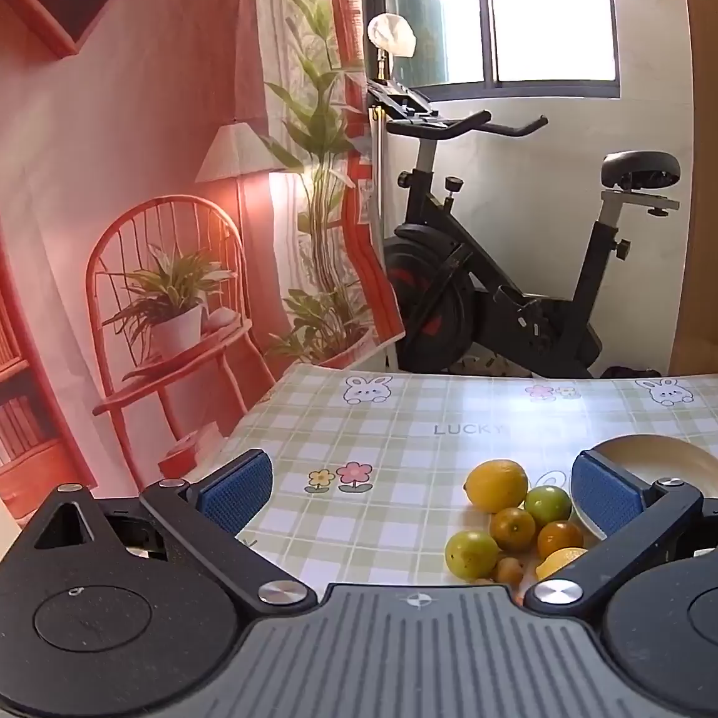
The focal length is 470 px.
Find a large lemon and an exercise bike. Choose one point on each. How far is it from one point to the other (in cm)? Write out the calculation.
Large lemon: at (497, 484), depth ≈ 42.1 cm
Exercise bike: at (455, 295), depth ≈ 137.6 cm
Difference in the image plane ≈ 27.6 cm
Depth difference = 137.6 − 42.1 = 95.5 cm
Total distance = √(difference in the image plane² + depth difference²) = √(27.6² + 95.5²) = 99.4 cm
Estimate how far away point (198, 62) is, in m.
0.752
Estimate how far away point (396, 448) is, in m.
0.552
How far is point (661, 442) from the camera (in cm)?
47.7
